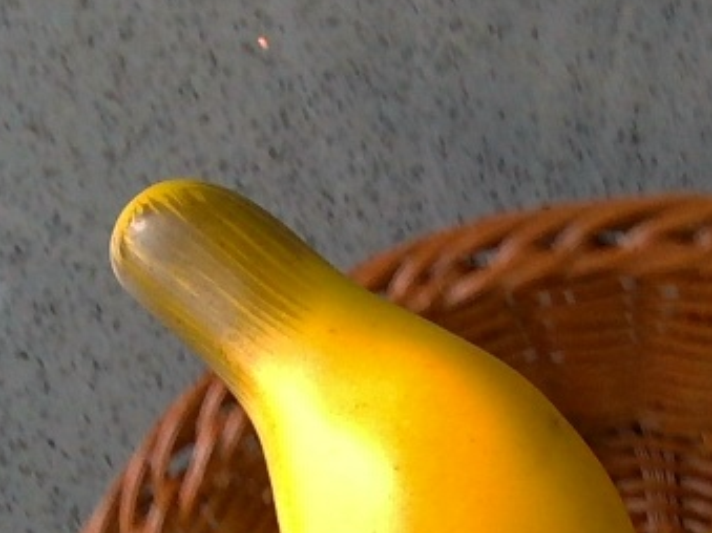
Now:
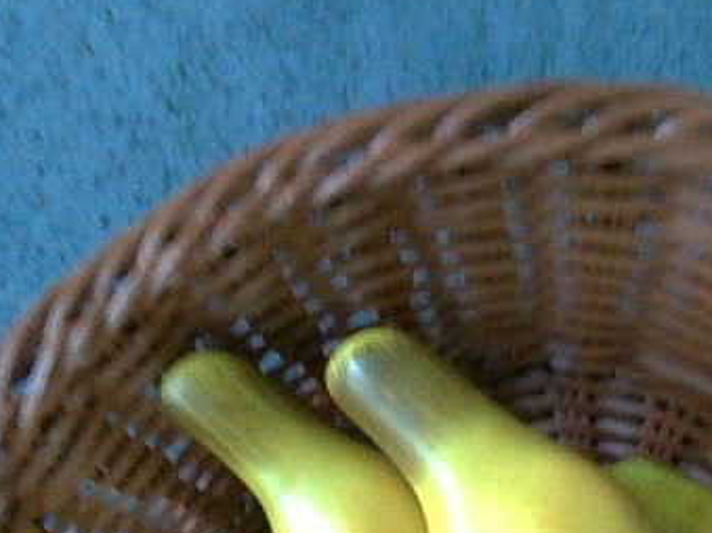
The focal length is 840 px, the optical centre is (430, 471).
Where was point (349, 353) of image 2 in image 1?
hidden
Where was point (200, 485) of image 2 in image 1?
out of view
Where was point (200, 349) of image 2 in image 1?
hidden
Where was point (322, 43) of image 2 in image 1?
[420, 92]
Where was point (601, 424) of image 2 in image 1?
[686, 483]
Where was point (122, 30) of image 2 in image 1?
[226, 74]
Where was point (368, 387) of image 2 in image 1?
hidden
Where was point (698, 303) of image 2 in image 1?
out of view
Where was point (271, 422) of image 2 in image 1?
hidden
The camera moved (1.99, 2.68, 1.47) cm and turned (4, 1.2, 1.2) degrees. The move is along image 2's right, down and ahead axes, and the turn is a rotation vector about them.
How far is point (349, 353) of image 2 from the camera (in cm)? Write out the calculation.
Same point in image 1: hidden, so can't triangulate
Depth ≈ 13.8 cm
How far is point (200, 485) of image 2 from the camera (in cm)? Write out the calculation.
Same point in image 1: out of view, so can't triangulate
Depth ≈ 18.1 cm
